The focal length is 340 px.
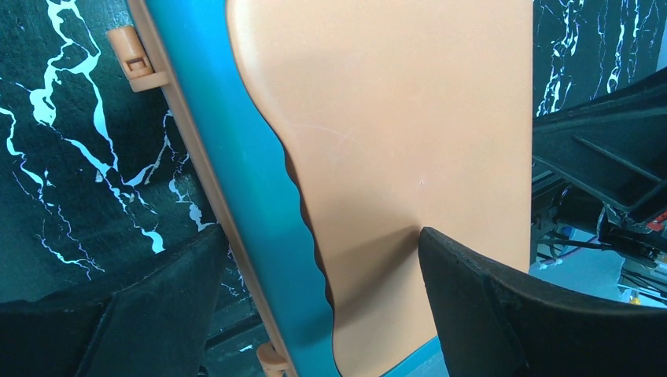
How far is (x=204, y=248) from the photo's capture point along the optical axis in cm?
11.9

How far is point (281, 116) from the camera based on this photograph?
105 mm

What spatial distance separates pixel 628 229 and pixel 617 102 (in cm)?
29.7

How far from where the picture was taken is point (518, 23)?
143 millimetres

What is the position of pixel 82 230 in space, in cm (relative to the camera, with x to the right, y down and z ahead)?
(-16.3, 2.6, 22.4)

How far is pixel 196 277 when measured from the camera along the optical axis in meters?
0.111

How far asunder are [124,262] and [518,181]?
0.259 m

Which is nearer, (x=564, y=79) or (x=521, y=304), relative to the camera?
(x=521, y=304)

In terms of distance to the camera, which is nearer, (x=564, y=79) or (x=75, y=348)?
(x=75, y=348)

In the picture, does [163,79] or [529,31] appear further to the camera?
[529,31]

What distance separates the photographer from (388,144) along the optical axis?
0.415ft

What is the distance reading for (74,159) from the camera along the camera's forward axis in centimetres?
21.1

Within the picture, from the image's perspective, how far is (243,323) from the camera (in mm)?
308

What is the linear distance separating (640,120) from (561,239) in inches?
15.69

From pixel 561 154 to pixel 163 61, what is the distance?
0.709ft

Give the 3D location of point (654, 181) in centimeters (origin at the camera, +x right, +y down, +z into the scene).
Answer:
(18.1, -0.6, 18.6)

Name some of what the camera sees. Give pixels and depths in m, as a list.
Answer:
- orange lid [410, 118]: 0.128 m

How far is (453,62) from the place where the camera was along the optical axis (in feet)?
0.432
